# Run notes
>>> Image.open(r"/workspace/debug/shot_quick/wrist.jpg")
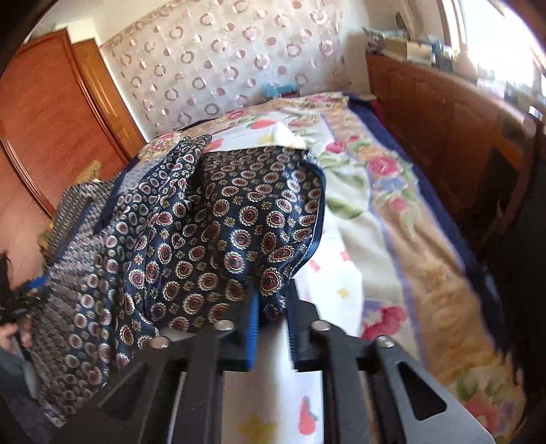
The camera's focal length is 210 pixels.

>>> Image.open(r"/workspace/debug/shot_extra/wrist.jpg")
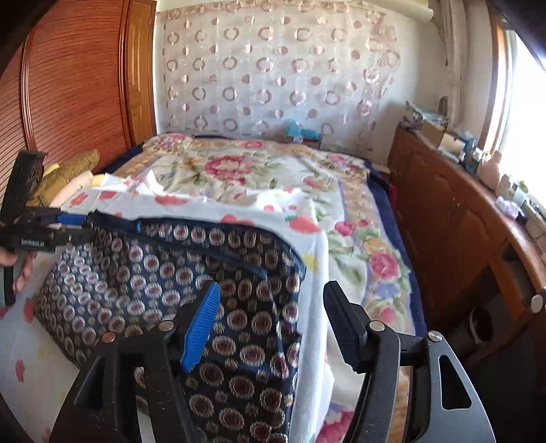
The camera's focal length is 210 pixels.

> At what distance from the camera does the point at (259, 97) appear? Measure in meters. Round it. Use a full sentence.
The distance between the lens and the point at (259, 97) is 1.69m.
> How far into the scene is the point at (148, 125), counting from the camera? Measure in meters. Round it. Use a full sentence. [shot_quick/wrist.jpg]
The z-distance from the camera to the point at (148, 125) is 1.83m.
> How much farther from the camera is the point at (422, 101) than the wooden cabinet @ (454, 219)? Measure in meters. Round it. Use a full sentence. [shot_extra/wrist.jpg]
From the viewpoint, the point at (422, 101) is farther than the wooden cabinet @ (454, 219) by approximately 0.53m.
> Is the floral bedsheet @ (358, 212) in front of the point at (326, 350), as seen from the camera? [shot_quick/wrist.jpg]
no
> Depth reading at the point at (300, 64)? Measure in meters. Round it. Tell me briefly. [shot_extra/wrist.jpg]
The point at (300, 64) lies at roughly 1.43m from the camera.
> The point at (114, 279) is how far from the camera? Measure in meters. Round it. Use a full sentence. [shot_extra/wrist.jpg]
The picture puts the point at (114, 279) at a depth of 0.23m.
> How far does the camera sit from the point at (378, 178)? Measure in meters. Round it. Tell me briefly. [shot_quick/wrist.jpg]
The point at (378, 178) is at a depth of 0.59m.
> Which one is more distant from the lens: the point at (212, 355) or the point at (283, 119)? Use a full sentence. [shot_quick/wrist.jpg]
Of the point at (212, 355) and the point at (283, 119), the one sitting further away is the point at (283, 119).
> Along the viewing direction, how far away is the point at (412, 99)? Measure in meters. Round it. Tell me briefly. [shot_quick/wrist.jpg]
The camera is separated from the point at (412, 99) by 0.94m.
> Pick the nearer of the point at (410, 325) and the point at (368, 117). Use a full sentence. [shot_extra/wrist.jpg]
Of the point at (410, 325) and the point at (368, 117), the shallower in depth is the point at (410, 325).
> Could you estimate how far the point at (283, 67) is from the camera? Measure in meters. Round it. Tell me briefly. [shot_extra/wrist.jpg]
Measured from the camera, the point at (283, 67) is 1.47m away.
